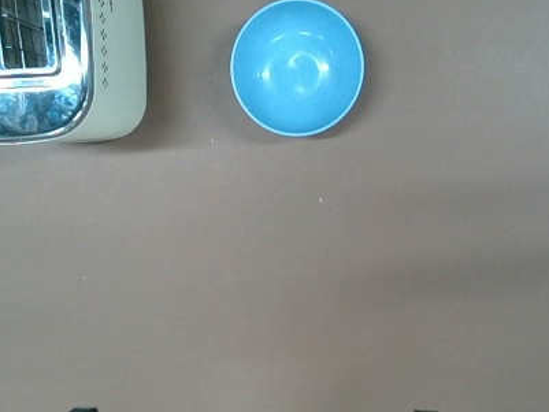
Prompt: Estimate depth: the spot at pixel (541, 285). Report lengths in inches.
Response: 23.9 in

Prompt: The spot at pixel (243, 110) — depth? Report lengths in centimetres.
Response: 60.7 cm

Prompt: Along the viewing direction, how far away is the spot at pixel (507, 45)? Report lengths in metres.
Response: 0.580 m

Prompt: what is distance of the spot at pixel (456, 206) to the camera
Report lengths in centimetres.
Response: 60.3 cm

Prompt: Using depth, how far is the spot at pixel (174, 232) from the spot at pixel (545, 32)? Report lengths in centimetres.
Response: 46.7 cm

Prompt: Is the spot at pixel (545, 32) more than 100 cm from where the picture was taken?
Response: no

